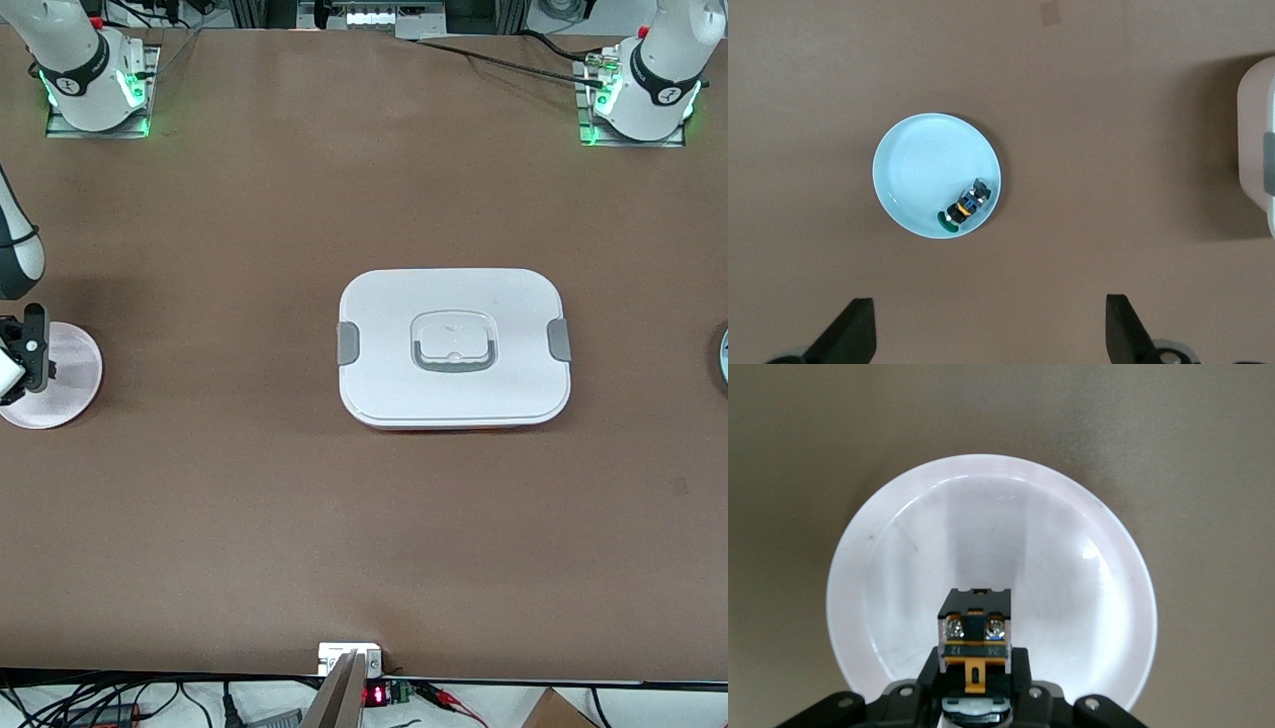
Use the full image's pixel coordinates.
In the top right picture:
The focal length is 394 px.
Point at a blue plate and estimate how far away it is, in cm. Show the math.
Pixel: (918, 162)
Edges: (872, 176), (1000, 176)
Span in pixels = 1000 - 872 = 128 px
Real span ~ 18.7 cm
Depth = focal length * real span / span in pixels = 394 * 18.7 / 128 = 57.6 cm
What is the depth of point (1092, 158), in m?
0.547
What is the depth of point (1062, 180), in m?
0.558
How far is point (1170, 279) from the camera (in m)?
0.579
